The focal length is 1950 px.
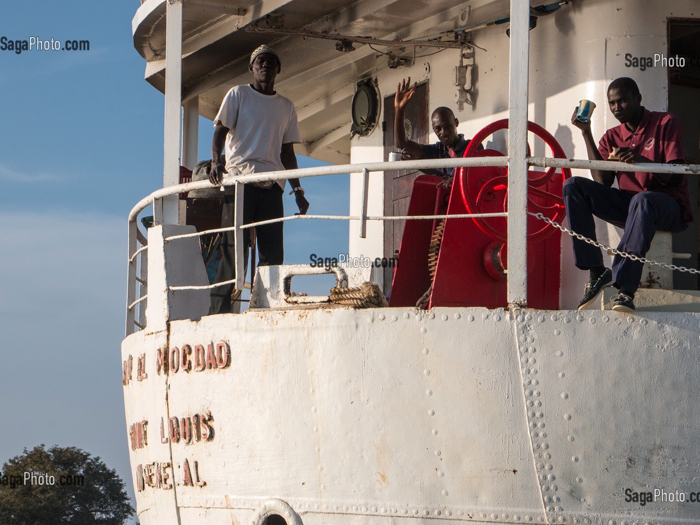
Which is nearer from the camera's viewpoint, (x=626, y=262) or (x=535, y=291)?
(x=626, y=262)

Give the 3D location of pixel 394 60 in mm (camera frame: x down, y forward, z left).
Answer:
(-1994, 19202, -442)

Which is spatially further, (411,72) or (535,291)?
(411,72)

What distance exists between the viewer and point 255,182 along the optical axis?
1358cm

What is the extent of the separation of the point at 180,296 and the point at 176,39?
205 cm

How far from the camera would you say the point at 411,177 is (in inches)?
745

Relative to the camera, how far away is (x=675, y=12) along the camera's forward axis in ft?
48.8

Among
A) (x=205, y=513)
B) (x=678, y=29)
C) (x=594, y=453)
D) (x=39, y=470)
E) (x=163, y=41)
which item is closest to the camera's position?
(x=594, y=453)

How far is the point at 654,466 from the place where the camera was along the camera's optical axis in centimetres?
1106

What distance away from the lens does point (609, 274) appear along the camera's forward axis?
11.7 metres

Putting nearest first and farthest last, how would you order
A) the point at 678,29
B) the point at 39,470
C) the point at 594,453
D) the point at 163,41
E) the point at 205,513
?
the point at 594,453 < the point at 205,513 < the point at 678,29 < the point at 163,41 < the point at 39,470

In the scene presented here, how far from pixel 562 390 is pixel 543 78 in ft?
17.1

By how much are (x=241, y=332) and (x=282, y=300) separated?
0.94 metres

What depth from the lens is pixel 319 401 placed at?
40.4ft

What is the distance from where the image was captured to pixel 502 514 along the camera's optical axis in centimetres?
1134

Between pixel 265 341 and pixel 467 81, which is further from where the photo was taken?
pixel 467 81

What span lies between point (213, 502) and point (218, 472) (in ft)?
0.78

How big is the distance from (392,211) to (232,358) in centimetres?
674

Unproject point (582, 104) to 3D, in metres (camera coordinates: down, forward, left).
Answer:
(-1.03, 12.74, -1.52)

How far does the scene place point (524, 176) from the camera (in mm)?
11498

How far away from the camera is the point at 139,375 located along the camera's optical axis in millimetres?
15238

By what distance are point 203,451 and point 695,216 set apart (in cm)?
633

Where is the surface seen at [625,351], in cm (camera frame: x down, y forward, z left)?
(51, 1106, -157)
